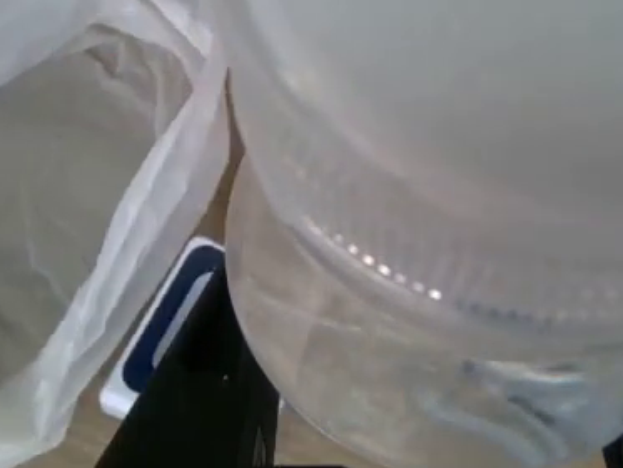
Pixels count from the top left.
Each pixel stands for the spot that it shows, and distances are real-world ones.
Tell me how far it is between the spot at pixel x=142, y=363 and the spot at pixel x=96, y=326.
1.2 in
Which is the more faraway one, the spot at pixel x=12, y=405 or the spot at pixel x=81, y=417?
the spot at pixel x=81, y=417
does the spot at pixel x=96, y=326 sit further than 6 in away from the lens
yep
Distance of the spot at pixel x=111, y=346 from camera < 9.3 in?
nope
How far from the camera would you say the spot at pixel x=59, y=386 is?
11.4 in
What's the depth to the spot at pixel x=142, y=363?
12.1 in
